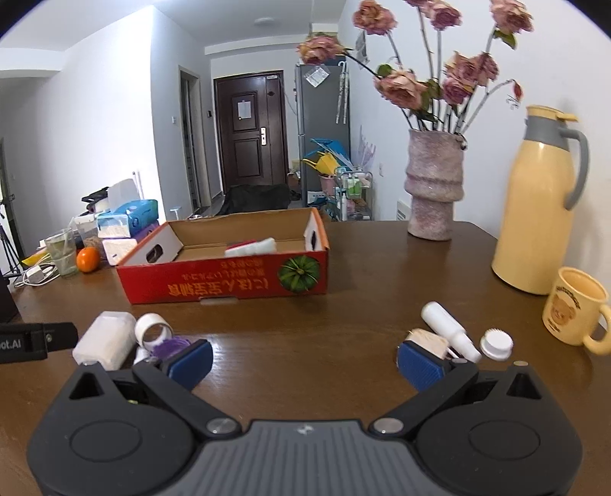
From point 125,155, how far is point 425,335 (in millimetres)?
3098

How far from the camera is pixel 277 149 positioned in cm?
436.0

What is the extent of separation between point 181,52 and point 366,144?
2738 millimetres

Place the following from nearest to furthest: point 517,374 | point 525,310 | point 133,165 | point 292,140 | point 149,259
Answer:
point 517,374 < point 525,310 < point 149,259 < point 133,165 < point 292,140

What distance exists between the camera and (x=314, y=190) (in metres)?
3.06

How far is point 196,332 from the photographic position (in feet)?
1.12

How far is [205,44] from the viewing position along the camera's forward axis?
10.228ft

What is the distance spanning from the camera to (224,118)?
405.5cm

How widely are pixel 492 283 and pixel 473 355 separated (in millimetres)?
219

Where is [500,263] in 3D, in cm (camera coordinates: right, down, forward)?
(34.0, -2.1, 41.7)

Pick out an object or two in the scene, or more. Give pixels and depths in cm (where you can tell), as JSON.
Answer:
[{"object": "pale block", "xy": [428, 342]}, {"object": "yellow mug", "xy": [577, 311]}, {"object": "white bottle", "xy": [449, 330], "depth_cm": 28.5}, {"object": "round white lid", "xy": [497, 343], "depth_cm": 26.6}, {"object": "whole thermos", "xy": [535, 202], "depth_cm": 32.0}]

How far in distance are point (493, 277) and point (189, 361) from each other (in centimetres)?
49.8

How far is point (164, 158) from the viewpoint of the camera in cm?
255.0

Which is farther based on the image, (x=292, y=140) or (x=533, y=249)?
(x=292, y=140)

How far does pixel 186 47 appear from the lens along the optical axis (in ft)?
8.54

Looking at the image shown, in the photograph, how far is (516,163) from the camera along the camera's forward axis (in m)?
0.34

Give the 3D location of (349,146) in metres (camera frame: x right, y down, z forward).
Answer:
(0.453, -1.383, 2.816)

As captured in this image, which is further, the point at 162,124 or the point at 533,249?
the point at 162,124
